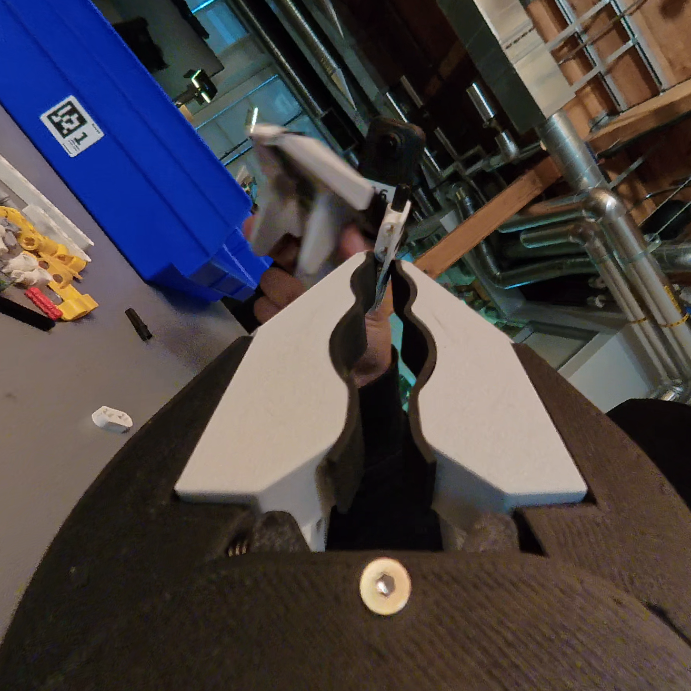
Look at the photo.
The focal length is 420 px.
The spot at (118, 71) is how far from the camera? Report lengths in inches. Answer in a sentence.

In camera coordinates, the spot at (118, 71) has a depth of 12.8 in.

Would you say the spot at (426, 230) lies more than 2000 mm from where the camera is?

yes

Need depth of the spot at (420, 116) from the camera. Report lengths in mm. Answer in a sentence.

Relative to the camera, the spot at (420, 116) sits at a depth of 4225 mm.

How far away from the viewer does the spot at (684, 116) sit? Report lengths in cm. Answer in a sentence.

Relative to the camera, the spot at (684, 116) sits at a depth of 182.5 cm.

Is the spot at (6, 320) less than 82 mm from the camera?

no

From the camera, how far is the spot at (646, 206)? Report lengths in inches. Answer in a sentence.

In this image, the depth of the spot at (646, 206) is roughly 118.4 in.

